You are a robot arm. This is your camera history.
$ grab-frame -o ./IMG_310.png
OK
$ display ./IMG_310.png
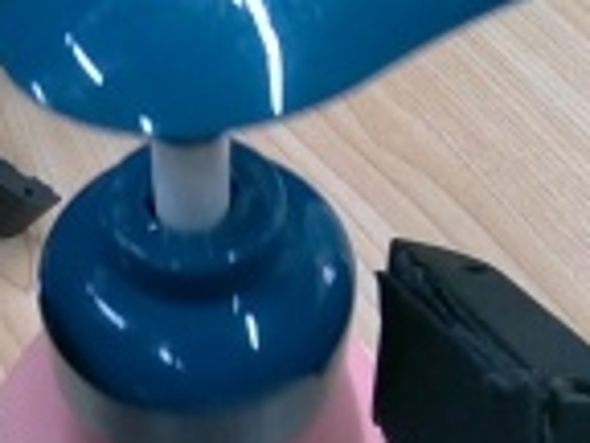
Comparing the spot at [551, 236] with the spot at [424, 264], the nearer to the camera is the spot at [424, 264].
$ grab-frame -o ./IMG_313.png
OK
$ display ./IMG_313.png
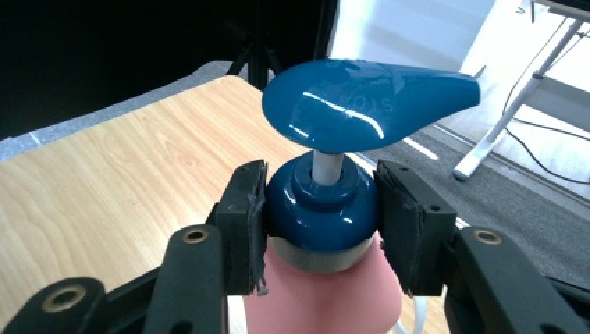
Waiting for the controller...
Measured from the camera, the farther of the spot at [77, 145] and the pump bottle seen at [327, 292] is the spot at [77, 145].
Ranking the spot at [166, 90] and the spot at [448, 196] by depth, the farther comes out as the spot at [166, 90].
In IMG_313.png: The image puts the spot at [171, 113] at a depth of 51cm.
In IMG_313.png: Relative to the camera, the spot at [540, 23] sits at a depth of 225cm.
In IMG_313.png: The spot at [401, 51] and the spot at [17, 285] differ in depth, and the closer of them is the spot at [17, 285].
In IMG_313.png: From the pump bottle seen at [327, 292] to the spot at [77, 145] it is 49cm.
